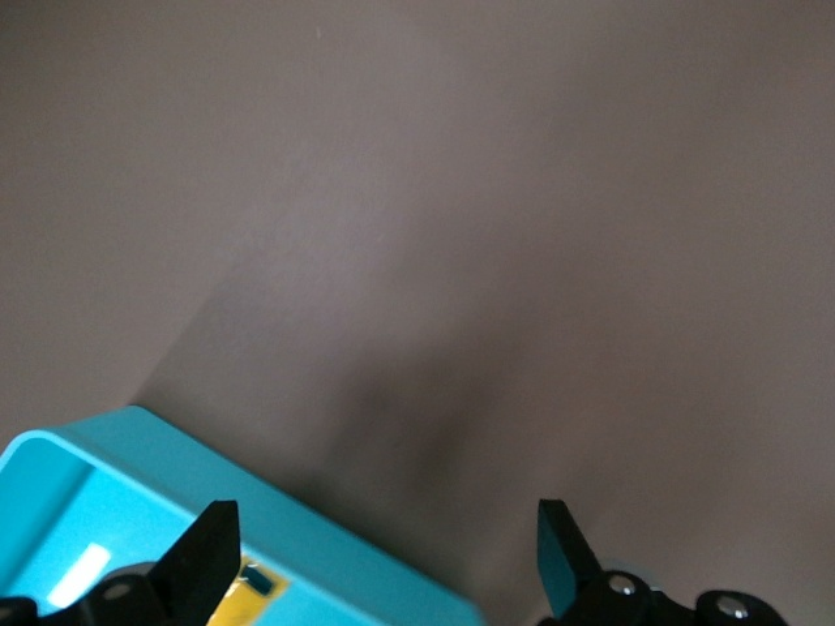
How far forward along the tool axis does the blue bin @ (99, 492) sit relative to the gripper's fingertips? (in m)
0.159
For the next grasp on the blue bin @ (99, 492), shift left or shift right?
left
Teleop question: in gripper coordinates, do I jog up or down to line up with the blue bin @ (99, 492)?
down
